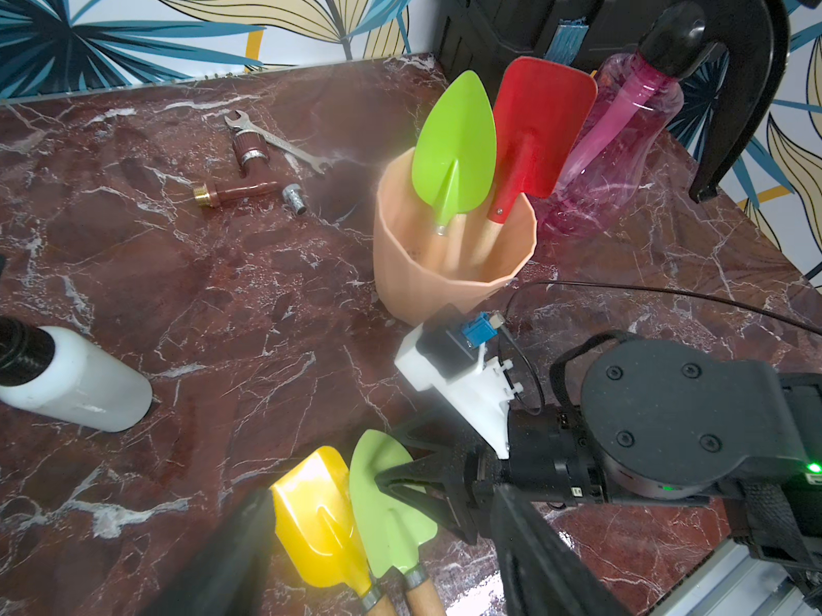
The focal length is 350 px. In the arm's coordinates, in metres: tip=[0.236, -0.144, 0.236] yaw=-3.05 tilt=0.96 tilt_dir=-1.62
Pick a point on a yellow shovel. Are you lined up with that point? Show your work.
Yellow shovel: pixel (315, 518)
Where the gripper would land, going straight down: (330, 499)
Error right in the image ≈ -0.011 m
Error up in the image ≈ -0.012 m
Image right, in the arm's axes = (cos(yaw), sin(yaw)) = (cos(-3.05), sin(-3.05)) = (-0.996, -0.091)
Image up, in the arm's axes = (-sin(yaw), cos(yaw)) = (0.091, -0.996)
Move = error right × image right + error up × image up = -0.011 × (-0.996, -0.091) + (-0.012) × (0.091, -0.996) = (0.010, 0.013) m
Goal = tip + move = (0.236, -0.144) + (0.010, 0.013) = (0.246, -0.131) m
Distance to move = √(0.010² + 0.013²) = 0.016 m
Lined up (within 0.02 m)? 0.016 < 0.02, so yes
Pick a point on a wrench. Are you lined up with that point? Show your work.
Wrench: pixel (274, 140)
Where the gripper would land, going straight down: (330, 499)
Error right in the image ≈ -0.095 m
Error up in the image ≈ 0.376 m
Image right, in the arm's axes = (cos(yaw), sin(yaw)) = (cos(-3.05), sin(-3.05)) = (-0.996, -0.091)
Image up, in the arm's axes = (-sin(yaw), cos(yaw)) = (0.091, -0.996)
Move = error right × image right + error up × image up = -0.095 × (-0.996, -0.091) + 0.376 × (0.091, -0.996) = (0.129, -0.366) m
Goal = tip + move = (0.236, -0.144) + (0.129, -0.366) = (0.365, -0.510) m
Distance to move = √(0.129² + (-0.366)²) = 0.388 m
Lined up (within 0.02 m)? 0.388 ≥ 0.02, so no
